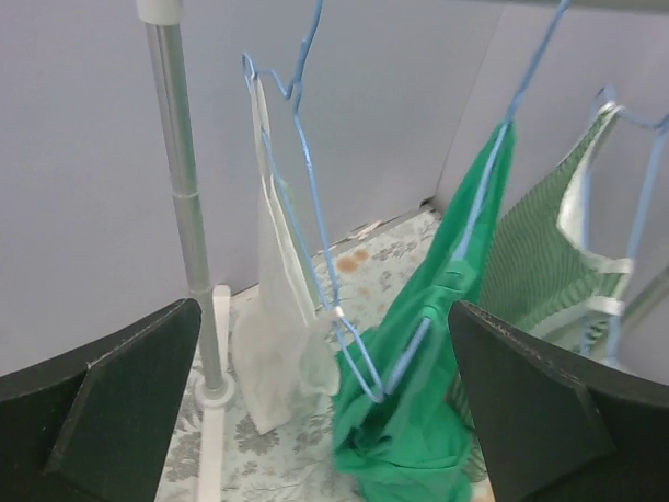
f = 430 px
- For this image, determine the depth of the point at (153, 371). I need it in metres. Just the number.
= 0.111
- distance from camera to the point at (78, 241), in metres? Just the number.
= 0.517
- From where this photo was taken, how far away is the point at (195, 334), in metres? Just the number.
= 0.146
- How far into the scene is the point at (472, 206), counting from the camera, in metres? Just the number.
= 0.459
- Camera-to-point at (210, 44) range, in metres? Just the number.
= 0.469
